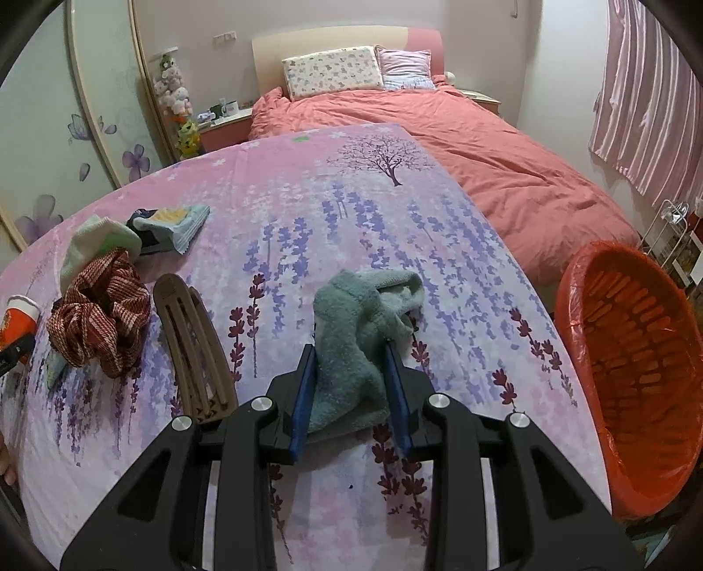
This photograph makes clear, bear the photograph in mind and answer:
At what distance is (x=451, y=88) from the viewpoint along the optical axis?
151.1 centimetres

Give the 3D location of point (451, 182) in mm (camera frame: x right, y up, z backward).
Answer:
(92, 95, -225)

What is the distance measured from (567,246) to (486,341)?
2.038 ft

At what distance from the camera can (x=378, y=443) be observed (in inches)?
4.03

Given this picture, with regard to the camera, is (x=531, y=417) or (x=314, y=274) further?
(x=314, y=274)

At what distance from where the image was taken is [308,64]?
4.398 feet

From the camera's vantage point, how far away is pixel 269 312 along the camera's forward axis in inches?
5.81

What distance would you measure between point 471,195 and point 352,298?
661mm

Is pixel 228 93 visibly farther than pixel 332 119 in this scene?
Yes

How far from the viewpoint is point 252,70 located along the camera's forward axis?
139.8cm

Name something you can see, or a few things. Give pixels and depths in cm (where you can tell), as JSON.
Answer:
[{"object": "red-striped scrunchie", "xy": [97, 312]}, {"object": "coral bed", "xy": [462, 145], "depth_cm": 87.6}, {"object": "orange basket", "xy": [633, 378]}, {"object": "teal sock", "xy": [360, 343], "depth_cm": 11.2}, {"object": "brown hair clip", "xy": [193, 347], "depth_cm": 12.5}, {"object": "pale green sock", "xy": [99, 246]}]

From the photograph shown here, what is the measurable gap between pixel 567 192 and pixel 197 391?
106.8 centimetres

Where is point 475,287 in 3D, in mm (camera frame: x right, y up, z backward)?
(74, 0, -151)

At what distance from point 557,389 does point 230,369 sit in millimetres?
174

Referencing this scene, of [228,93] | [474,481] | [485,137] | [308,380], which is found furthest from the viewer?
[228,93]

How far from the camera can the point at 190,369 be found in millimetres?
119

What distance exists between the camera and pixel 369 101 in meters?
1.317

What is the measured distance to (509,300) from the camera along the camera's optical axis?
14.3 cm
